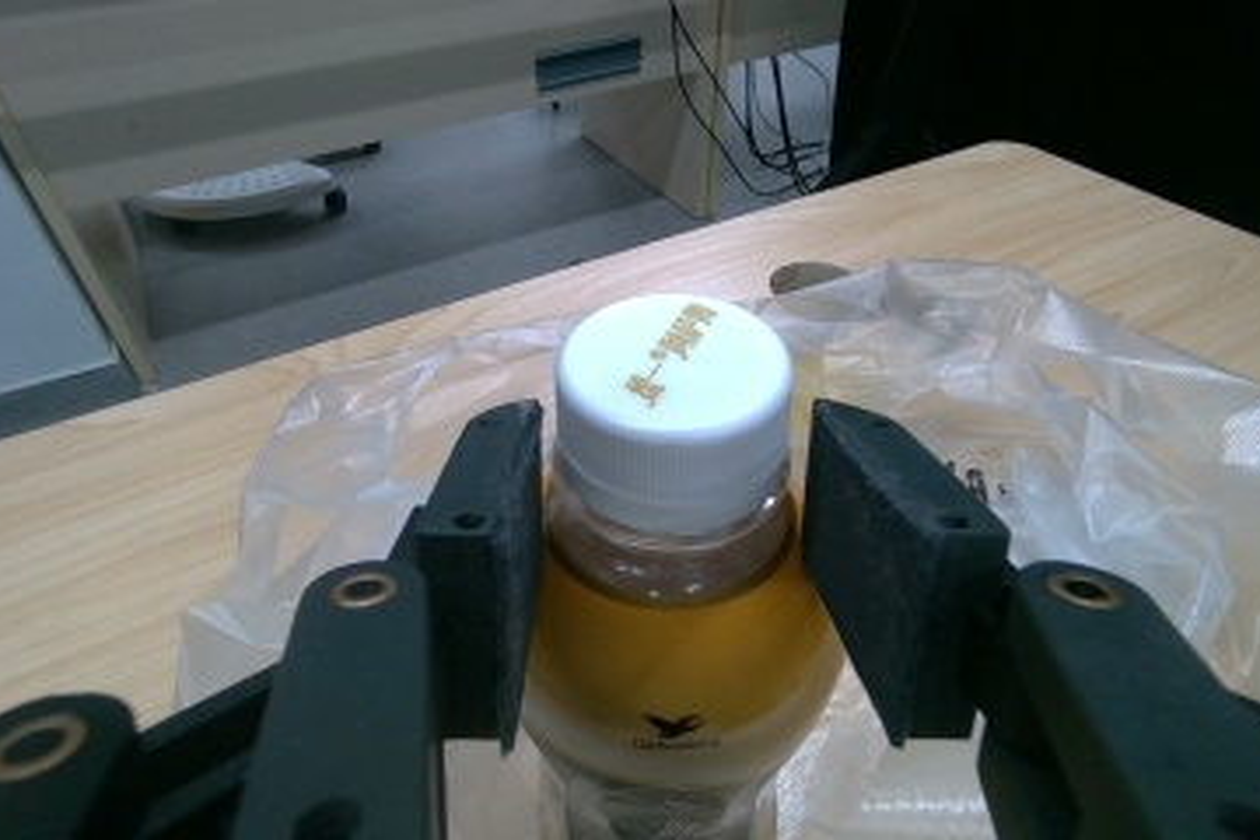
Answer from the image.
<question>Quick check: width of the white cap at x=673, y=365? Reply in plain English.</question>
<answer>Looks like 2.4cm.</answer>
